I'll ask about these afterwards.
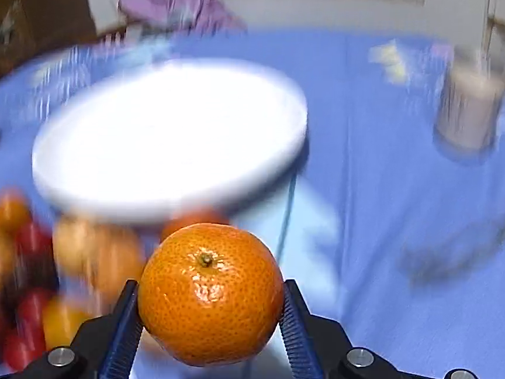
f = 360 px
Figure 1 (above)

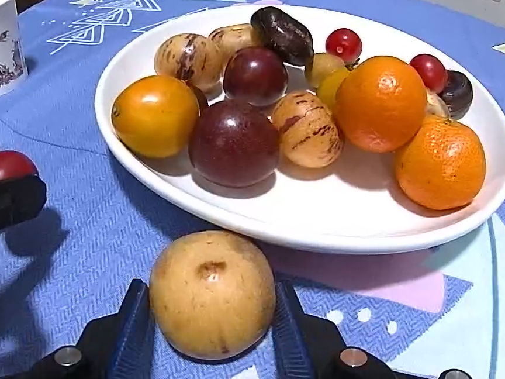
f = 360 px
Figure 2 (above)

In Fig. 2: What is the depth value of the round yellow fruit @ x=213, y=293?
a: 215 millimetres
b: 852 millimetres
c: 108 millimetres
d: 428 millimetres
c
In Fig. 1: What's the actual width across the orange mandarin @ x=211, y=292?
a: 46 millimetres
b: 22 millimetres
a
